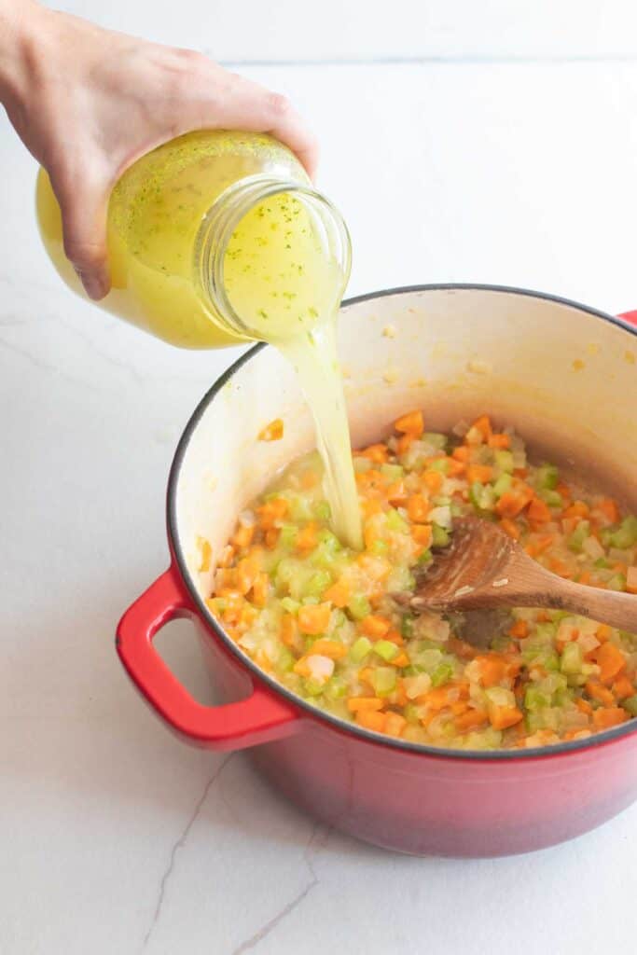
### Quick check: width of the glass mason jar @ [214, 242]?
It measures about 10.5 centimeters.

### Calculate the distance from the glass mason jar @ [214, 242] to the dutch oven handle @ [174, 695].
approx 21.5 centimeters

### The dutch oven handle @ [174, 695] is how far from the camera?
The dutch oven handle @ [174, 695] sits about 77.8 centimeters away.

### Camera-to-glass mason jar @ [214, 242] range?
Its depth is about 83.0 centimeters.

